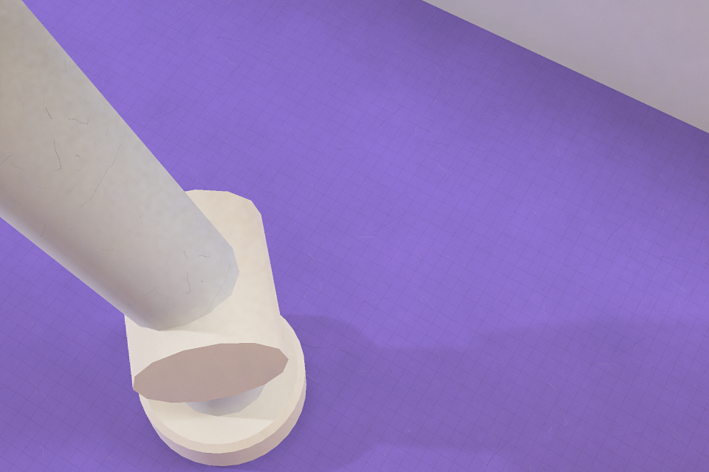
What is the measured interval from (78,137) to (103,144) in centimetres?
1.5

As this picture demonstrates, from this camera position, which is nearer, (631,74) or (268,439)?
(268,439)

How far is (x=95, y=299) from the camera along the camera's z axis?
0.650 meters

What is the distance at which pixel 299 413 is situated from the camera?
610 millimetres

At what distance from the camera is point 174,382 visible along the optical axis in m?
0.488

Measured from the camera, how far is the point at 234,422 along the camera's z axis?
58.0cm

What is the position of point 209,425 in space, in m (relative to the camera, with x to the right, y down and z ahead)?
(-0.080, 0.104, 0.579)

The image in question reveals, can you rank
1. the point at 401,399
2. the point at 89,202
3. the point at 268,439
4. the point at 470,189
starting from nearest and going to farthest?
the point at 89,202 < the point at 268,439 < the point at 401,399 < the point at 470,189

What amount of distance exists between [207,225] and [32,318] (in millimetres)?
241

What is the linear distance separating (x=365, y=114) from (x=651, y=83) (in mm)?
192

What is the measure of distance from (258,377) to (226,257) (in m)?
0.073

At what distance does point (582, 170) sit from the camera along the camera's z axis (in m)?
0.697

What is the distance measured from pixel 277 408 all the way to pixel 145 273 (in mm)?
193

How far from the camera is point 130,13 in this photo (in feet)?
2.465

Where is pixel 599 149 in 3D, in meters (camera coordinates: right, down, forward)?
(0.164, -0.058, 0.704)

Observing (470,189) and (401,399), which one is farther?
(470,189)

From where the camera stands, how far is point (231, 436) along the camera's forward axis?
57.6cm

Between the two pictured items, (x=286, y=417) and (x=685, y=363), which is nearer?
(x=286, y=417)

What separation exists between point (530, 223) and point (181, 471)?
0.877 feet

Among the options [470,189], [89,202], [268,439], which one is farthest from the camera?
[470,189]

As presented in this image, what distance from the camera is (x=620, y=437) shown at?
614mm

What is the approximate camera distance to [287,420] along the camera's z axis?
1.929ft

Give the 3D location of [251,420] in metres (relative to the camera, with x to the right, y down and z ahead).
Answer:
(-0.057, 0.102, 0.580)
